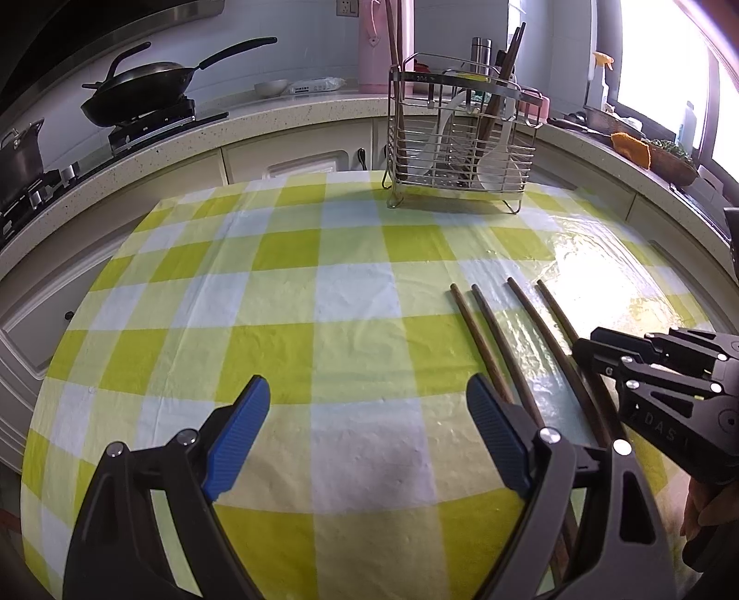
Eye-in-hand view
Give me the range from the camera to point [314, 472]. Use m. 0.116 m
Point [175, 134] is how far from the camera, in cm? 33.7 cm
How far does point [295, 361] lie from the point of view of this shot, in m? 0.159 m
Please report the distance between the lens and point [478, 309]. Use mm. 189 mm
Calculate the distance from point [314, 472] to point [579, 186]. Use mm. 658 mm
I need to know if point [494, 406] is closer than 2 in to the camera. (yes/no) No
